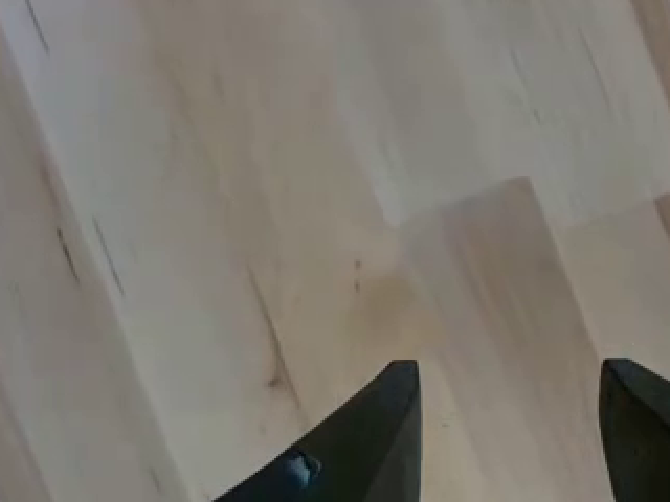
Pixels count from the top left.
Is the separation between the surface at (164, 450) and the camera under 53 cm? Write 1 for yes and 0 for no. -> 1
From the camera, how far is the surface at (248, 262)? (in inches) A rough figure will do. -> 8 in
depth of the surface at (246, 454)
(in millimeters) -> 217 mm
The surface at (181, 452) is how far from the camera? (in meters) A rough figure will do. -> 0.22 m
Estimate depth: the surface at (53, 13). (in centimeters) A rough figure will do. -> 23 cm
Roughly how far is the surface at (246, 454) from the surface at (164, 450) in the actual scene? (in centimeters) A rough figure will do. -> 3 cm
